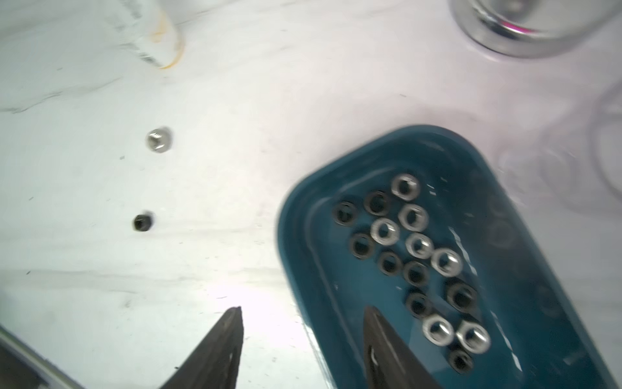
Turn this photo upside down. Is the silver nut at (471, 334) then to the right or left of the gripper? Left.
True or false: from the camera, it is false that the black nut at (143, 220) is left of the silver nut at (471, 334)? False.
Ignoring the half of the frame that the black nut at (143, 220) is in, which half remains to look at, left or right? Right.
